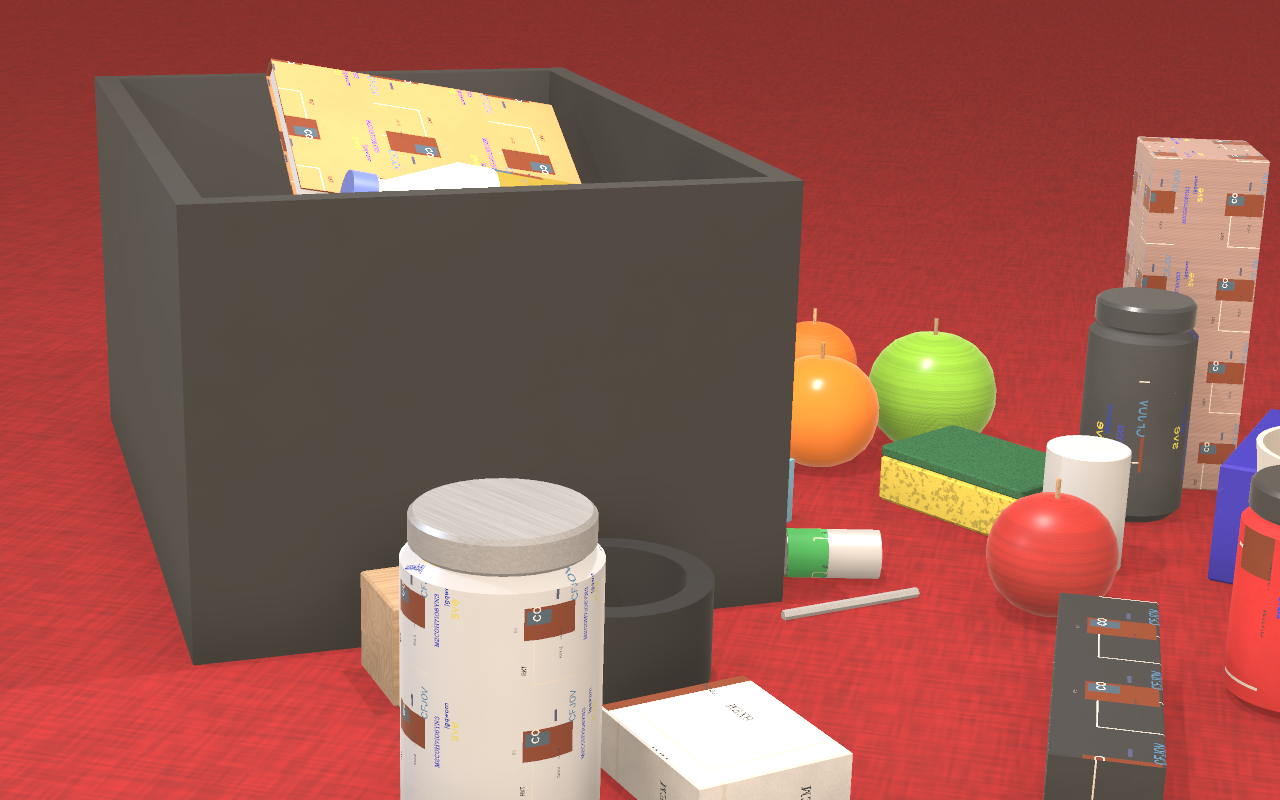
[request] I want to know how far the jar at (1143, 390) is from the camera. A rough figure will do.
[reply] 117 centimetres.
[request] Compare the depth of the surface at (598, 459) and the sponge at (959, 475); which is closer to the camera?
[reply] The surface at (598, 459).
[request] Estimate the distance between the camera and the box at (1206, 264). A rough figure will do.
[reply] 122 centimetres.
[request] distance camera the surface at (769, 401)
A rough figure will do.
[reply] 104 centimetres.
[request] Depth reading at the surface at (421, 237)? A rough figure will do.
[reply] 95 centimetres.
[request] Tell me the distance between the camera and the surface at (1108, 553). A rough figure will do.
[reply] 104 centimetres.
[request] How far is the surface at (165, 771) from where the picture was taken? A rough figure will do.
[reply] 87 centimetres.
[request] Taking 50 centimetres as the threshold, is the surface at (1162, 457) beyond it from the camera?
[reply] Yes.
